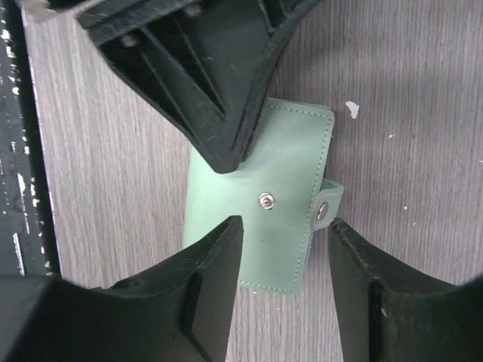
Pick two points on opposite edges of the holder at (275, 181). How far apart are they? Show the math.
Real size ~ 10.5 cm
Edges: (256, 291), (272, 98)
Size in the image = sqrt((272 - 256)**2 + (291 - 98)**2) = 194 px
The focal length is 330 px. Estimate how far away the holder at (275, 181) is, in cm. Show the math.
Distance = focal length * real size / size in the image = 330 * 10.5 / 194 = 17.9 cm
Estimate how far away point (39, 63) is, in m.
0.190
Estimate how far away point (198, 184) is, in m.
0.179
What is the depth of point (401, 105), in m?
0.185
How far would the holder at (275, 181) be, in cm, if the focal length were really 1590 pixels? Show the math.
Distance = focal length * real size / size in the image = 1590 * 10.5 / 194 = 86.1 cm
